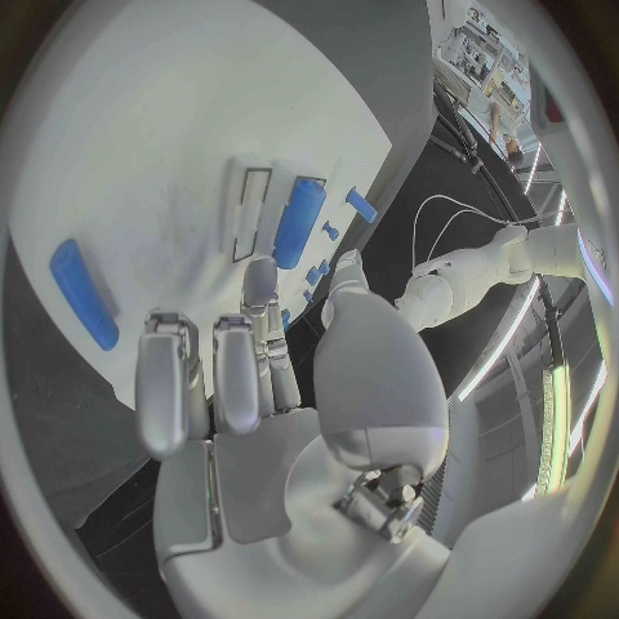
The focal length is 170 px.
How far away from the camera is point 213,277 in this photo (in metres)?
0.124

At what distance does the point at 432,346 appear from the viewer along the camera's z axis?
2.886 feet

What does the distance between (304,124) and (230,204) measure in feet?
0.225

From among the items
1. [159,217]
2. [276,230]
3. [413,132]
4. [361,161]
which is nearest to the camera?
[159,217]

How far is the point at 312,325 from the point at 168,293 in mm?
983

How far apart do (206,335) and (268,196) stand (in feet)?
0.413

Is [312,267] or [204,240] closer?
[204,240]

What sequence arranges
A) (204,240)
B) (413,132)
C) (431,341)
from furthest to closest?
(431,341) → (413,132) → (204,240)

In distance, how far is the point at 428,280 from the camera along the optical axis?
0.961ft

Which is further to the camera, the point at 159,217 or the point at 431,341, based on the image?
the point at 431,341

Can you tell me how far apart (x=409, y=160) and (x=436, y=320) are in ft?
1.234

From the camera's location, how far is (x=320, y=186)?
0.119 m

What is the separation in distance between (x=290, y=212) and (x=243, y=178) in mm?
42

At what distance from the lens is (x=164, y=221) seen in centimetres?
6.7

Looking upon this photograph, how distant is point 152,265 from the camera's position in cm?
7.4

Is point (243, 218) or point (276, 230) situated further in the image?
point (276, 230)

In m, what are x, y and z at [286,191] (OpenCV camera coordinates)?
(-0.011, -0.062, 0.105)

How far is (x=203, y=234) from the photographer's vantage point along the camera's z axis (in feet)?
0.306

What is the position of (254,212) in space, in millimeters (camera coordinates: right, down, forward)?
(-31, -49, 100)

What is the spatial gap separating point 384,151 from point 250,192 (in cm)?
25.4

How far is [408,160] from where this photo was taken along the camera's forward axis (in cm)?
37.0

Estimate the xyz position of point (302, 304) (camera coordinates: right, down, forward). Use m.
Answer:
(-0.003, -0.008, 0.432)

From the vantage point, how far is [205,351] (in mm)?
177
